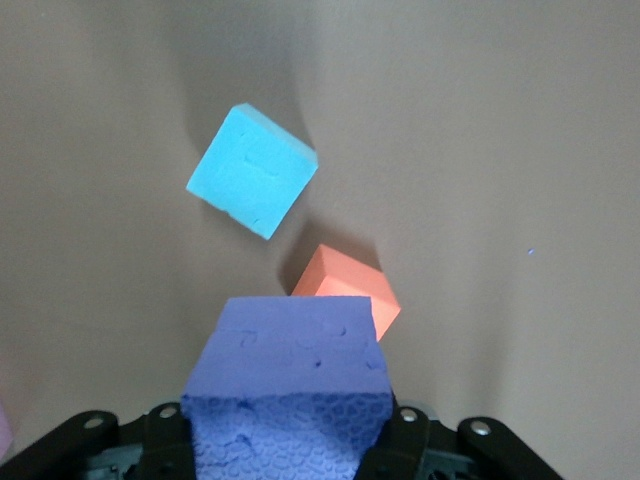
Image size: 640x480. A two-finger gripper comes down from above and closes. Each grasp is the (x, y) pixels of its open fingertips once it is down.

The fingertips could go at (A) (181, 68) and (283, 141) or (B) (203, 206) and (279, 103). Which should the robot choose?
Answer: B

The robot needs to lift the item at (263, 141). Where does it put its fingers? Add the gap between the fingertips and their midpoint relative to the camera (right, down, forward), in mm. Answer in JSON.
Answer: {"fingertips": [[202, 132], [306, 200]], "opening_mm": 83, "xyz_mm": [-46, -52, 265]}

